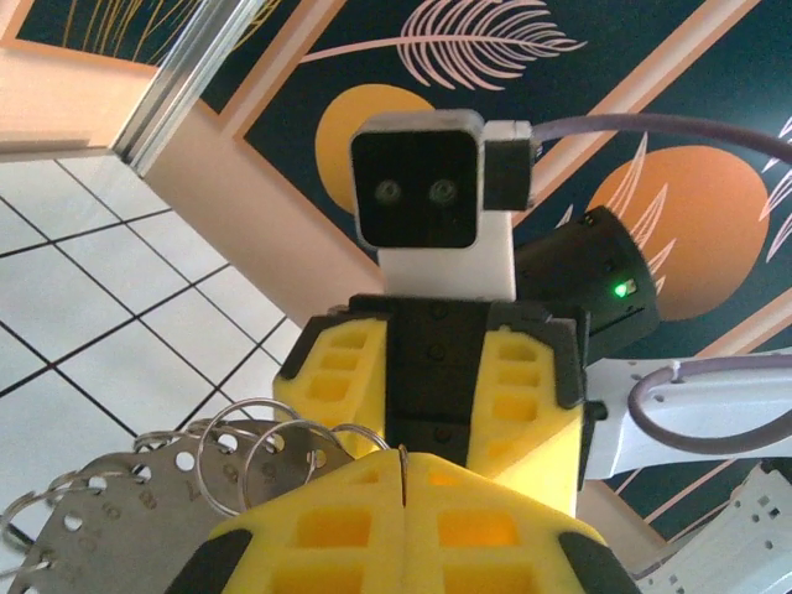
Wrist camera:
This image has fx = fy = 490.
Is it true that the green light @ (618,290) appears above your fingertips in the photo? yes
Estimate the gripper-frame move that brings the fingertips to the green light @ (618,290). 10.4 centimetres to the right, 2.6 centimetres down, 14.0 centimetres forward
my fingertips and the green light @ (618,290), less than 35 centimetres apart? yes
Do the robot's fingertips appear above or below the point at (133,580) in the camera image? above
